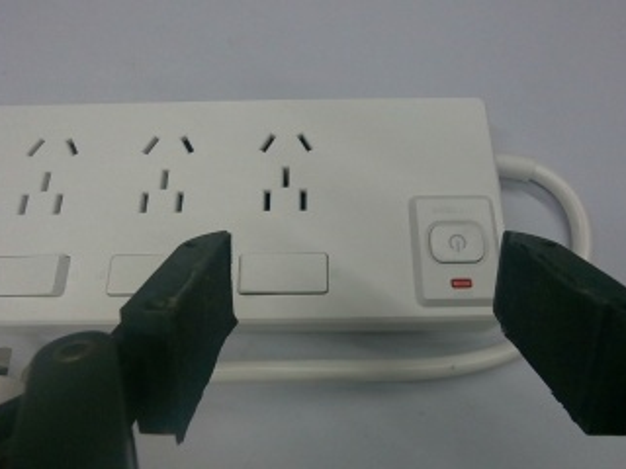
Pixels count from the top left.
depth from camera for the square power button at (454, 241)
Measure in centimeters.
14.1
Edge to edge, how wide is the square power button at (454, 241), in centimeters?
1.8
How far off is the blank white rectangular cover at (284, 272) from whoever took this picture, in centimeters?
14.1
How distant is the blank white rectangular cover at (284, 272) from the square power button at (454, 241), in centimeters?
5.7
